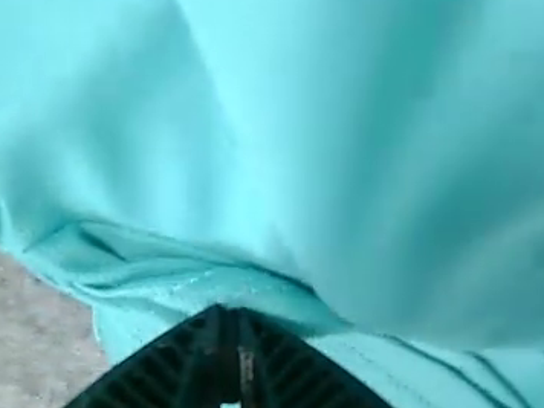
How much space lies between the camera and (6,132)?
11.8cm

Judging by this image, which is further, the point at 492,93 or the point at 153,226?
the point at 153,226

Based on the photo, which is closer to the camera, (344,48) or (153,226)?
(344,48)

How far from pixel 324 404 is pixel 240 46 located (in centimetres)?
5.5

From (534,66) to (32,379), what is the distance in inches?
5.92

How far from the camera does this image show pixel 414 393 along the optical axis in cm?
14.1

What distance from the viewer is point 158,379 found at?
107 mm

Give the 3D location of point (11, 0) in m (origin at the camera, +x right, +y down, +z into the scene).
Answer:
(-0.039, -0.031, 0.107)

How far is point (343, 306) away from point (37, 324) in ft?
0.275

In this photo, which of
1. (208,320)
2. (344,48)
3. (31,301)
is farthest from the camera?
(31,301)

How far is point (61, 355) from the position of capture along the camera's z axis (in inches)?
7.00

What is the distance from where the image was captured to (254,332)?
12.2cm

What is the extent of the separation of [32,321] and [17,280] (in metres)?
0.015

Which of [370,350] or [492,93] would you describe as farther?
[370,350]

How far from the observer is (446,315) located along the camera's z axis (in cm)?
12.5

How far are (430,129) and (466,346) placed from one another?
45 millimetres

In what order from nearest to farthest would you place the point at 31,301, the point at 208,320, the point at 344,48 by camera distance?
the point at 344,48, the point at 208,320, the point at 31,301

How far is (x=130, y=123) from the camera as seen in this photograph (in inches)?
4.57

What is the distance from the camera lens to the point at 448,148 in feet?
0.355

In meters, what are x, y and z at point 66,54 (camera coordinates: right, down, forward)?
(-0.032, -0.023, 0.110)

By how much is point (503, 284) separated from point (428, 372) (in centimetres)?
2.9

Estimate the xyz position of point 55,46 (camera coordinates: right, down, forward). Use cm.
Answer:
(-3.3, -2.4, 10.9)

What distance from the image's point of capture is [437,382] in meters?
0.140
